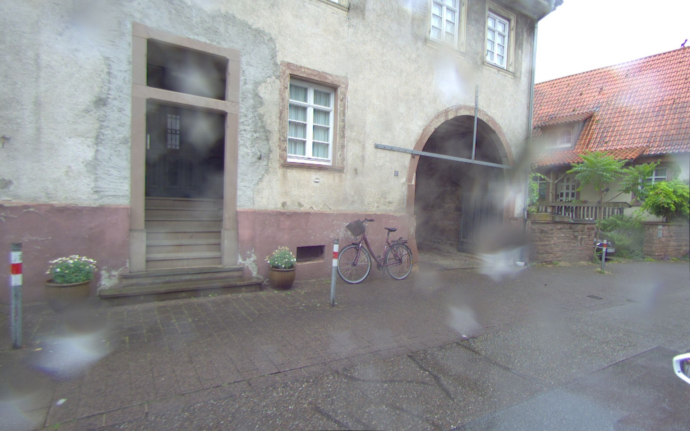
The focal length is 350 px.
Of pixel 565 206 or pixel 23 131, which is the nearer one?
pixel 23 131

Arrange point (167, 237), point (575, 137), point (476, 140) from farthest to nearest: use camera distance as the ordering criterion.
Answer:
point (575, 137)
point (476, 140)
point (167, 237)

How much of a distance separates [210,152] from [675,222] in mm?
16789

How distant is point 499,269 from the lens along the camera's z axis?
883 centimetres

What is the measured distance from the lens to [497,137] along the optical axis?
9.53 m

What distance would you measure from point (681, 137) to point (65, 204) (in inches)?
834

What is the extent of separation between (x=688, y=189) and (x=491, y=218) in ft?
31.1

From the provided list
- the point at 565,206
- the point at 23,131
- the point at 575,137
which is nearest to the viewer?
the point at 23,131

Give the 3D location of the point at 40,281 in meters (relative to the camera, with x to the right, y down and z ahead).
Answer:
(-3.76, 0.74, 4.33)

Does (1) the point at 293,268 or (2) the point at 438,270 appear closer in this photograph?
(1) the point at 293,268

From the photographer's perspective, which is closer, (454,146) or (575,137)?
(454,146)

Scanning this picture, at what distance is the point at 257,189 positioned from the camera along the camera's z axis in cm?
596

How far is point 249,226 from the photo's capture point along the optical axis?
5872 mm

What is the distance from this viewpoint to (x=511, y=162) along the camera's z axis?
32.4 ft

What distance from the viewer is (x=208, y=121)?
7.20 m

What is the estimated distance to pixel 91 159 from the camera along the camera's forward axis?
4690mm

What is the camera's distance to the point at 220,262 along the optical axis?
574 cm

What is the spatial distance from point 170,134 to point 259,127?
2278 millimetres

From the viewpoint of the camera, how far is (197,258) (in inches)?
223

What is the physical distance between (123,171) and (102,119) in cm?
69

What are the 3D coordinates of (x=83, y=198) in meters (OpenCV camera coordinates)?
(-3.49, -0.25, 4.66)

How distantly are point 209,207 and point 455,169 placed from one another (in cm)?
783

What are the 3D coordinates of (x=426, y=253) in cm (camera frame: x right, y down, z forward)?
(229, 98, 1029)
